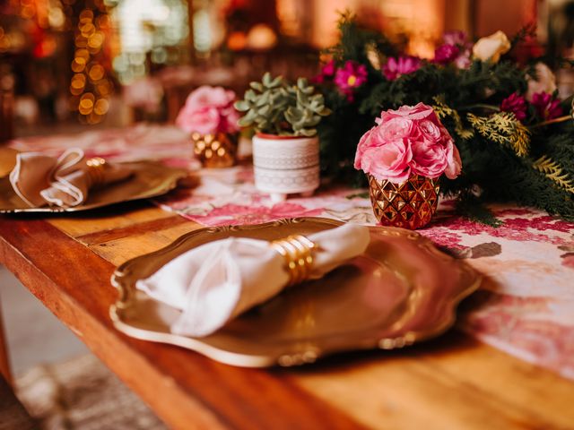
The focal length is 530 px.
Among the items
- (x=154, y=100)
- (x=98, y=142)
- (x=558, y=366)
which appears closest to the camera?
(x=558, y=366)

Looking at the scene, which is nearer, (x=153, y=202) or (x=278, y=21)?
(x=153, y=202)

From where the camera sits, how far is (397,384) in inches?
16.2

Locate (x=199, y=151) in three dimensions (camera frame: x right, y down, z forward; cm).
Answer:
(-20, -15, 125)

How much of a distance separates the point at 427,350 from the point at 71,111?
730 cm

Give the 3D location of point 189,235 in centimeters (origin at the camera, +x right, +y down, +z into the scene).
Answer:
(-12, 3, 68)

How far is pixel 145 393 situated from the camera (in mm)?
457

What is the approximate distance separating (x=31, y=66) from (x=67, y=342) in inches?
230

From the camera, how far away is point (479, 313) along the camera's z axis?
1.68ft

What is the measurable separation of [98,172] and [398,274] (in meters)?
0.66

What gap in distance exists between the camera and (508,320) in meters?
0.50

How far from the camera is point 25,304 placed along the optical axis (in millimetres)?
2361

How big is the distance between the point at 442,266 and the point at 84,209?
61 cm

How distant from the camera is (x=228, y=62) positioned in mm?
5195

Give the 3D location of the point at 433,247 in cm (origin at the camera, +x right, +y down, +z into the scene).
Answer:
(17, 4, 62)

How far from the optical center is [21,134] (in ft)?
19.7

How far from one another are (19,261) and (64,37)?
703cm

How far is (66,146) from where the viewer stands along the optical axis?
1582mm

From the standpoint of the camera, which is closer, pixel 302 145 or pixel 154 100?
pixel 302 145

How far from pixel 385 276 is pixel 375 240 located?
0.31 feet

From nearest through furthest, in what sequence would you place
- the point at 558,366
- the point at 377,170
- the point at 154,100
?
the point at 558,366, the point at 377,170, the point at 154,100

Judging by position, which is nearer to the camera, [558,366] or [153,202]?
[558,366]

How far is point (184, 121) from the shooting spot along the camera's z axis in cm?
122
